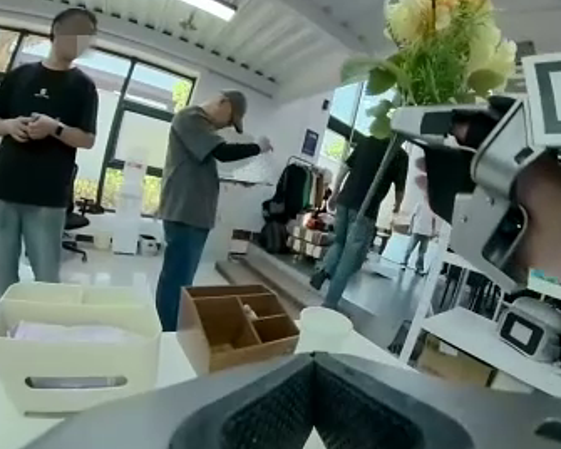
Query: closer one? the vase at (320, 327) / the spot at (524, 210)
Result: The spot at (524, 210).
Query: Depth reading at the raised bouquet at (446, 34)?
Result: 6.9in.
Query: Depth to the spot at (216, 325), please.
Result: 18.7in.
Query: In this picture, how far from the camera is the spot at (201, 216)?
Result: 50.8in.
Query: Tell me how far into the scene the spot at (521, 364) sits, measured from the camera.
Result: 28.3in.
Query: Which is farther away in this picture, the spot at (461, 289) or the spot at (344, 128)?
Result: The spot at (344, 128).
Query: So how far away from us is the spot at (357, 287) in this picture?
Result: 107.0in.
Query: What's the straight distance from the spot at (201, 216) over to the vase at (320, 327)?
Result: 44.9in.
